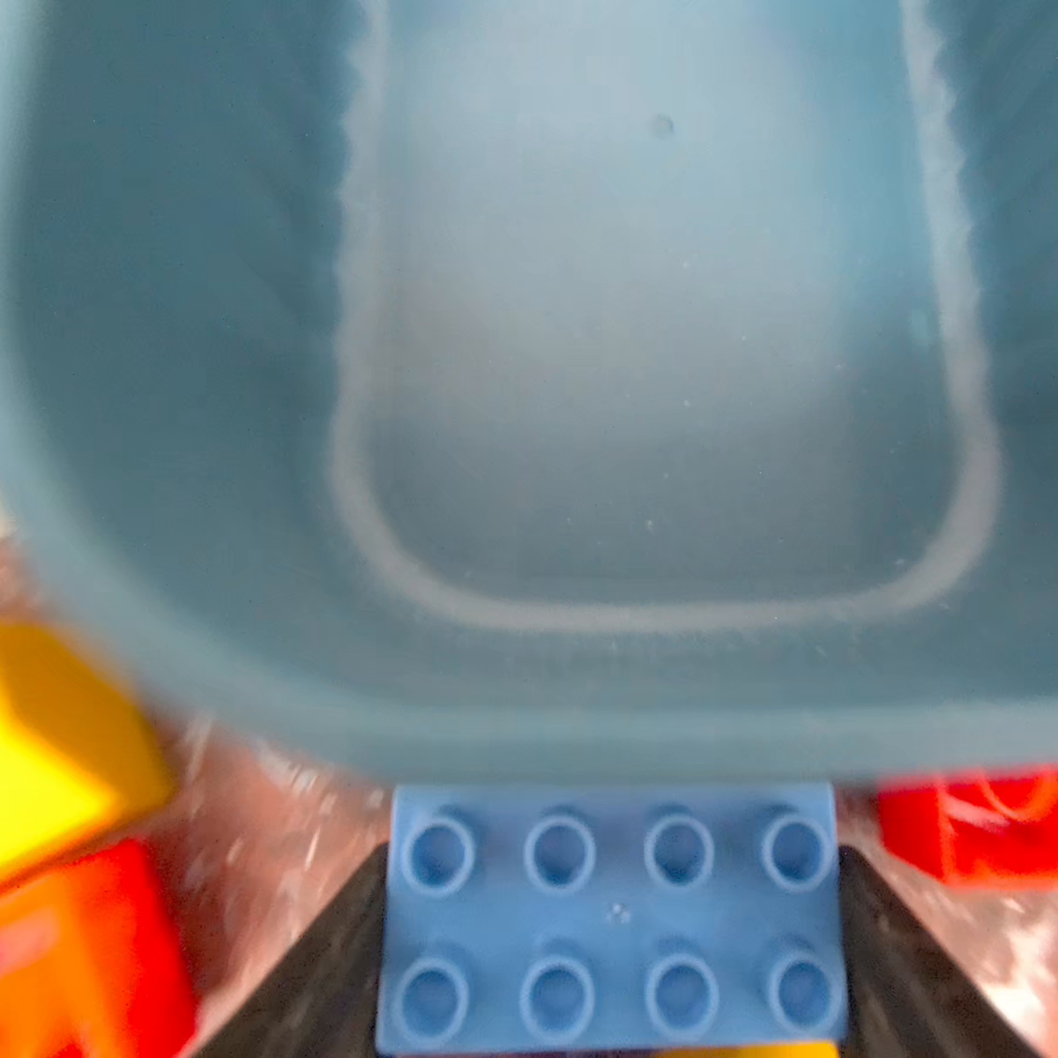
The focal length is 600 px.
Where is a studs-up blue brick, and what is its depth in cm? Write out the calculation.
Location: (621, 916)
Opposite edges: (386, 920), (839, 918)
Span in pixels = √((839 - 386)² + (920 - 918)²) = 453 px
Actual span ≈ 5.4 cm
Distance from the camera = focal length · actual span / span in pixels = 600 · 5.4 / 453 = 7.2 cm
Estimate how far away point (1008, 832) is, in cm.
10.2
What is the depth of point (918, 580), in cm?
12.1
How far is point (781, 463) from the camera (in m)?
0.12
